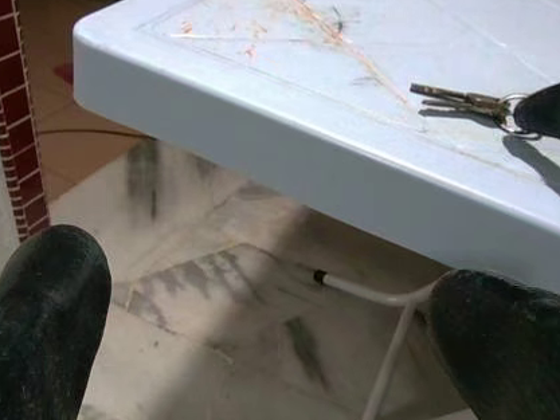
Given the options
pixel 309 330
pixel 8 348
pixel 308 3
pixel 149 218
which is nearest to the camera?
pixel 8 348

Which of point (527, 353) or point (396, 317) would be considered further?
point (396, 317)

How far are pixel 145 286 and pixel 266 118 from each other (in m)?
0.834

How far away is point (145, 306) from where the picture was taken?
99.5 cm

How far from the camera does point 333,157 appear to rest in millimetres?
254

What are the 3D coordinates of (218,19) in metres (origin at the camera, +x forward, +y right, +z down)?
(0.324, -0.037, -0.112)

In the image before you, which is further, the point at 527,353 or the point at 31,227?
the point at 31,227

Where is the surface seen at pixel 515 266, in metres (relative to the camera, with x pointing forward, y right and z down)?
(0.243, 0.101, 0.025)

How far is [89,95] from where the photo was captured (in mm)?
297

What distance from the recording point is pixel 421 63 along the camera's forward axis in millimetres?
327

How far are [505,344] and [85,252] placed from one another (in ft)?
0.222

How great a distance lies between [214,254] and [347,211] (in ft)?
2.908

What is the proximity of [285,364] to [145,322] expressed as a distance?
0.265 metres

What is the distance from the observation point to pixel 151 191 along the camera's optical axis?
4.048 ft

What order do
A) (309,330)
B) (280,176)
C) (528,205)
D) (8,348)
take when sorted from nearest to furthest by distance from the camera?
(8,348), (528,205), (280,176), (309,330)

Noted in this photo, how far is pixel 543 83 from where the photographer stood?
1.103 ft

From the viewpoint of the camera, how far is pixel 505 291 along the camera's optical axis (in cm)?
8.9

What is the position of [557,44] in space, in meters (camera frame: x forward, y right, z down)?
(0.404, 0.193, -0.115)

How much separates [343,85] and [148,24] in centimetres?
11.3

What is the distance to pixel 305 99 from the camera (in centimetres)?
26.9

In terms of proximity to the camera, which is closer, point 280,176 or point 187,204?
point 280,176

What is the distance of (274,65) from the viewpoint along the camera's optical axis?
0.292 meters

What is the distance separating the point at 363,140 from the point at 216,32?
116 millimetres
